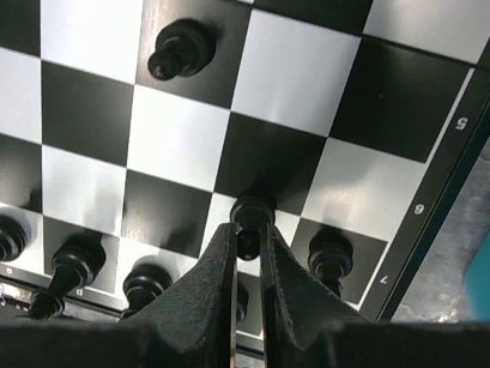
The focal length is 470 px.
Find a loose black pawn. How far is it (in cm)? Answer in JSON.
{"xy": [179, 49], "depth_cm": 12.9}
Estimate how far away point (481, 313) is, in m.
0.161
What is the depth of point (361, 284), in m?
0.173
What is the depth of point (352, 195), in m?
0.155
